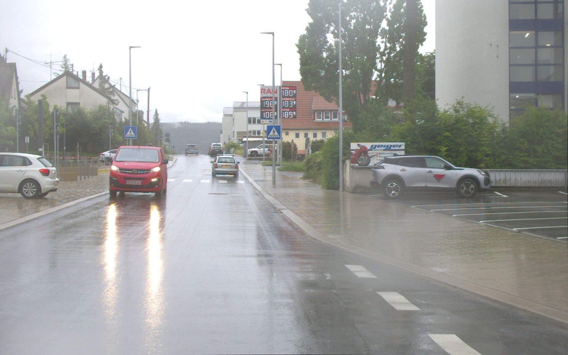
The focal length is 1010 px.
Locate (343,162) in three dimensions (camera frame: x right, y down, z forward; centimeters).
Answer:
(269, -49, 4431)

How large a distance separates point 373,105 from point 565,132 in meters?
15.5

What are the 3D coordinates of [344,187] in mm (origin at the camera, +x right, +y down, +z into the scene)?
(2721, 595, 44402)

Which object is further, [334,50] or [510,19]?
[334,50]

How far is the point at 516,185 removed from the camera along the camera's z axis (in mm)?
40553

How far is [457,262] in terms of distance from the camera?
1508 cm

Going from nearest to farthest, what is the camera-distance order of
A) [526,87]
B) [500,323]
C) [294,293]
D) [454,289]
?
[500,323] < [454,289] < [526,87] < [294,293]

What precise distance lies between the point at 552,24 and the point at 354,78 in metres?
10.4

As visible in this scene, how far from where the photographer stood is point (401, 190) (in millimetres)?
35512

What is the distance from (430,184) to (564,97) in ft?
53.9

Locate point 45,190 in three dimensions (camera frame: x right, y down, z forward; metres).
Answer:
(-7.49, 0.52, 32.04)

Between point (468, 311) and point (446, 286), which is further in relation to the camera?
point (446, 286)

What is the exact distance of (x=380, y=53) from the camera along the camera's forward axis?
56510mm

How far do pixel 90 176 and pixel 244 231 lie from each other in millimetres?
9097

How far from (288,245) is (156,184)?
698 inches

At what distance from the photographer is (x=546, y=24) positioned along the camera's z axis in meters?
48.9

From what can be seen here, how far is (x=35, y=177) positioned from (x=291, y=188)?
22.9 metres

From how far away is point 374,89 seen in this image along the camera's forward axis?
54.7 meters

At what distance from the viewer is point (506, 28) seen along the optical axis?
1984 inches

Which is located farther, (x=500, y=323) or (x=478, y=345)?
(x=500, y=323)

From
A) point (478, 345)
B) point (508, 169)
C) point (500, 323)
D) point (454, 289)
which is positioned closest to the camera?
point (478, 345)

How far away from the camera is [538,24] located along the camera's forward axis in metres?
48.9

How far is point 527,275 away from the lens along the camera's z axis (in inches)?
523
